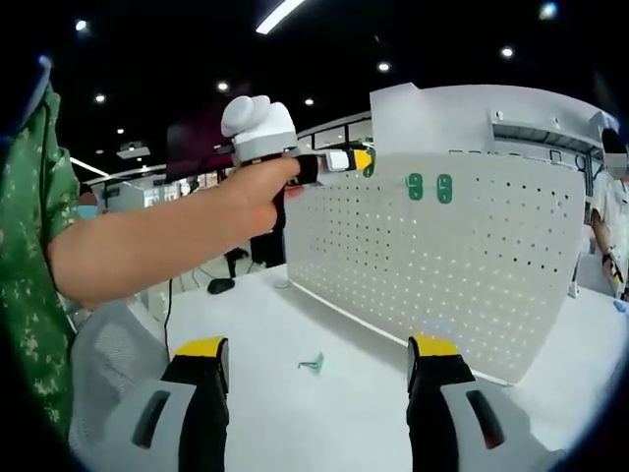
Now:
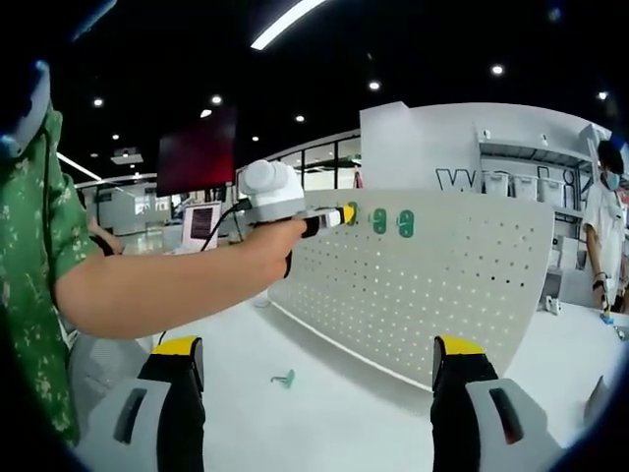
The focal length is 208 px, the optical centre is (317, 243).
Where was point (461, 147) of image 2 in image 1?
[474, 128]
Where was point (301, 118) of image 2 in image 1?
[310, 101]
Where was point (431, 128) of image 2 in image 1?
[443, 109]
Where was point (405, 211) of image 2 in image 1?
[442, 177]
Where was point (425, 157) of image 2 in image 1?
[437, 138]
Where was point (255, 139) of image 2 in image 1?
hidden
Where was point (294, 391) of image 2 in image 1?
[324, 376]
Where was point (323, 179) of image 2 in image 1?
hidden
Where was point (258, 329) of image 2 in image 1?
[281, 311]
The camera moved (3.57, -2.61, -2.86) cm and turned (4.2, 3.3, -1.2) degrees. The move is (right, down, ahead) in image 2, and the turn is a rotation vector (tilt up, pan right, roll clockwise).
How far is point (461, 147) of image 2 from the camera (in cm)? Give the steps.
In image 1: (474, 128)
Lens distortion: too large to triangulate
Estimated depth: about 192.9 cm
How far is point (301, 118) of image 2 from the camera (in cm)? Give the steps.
In image 1: (310, 101)
Lens distortion: too large to triangulate
Estimated depth: about 328.0 cm
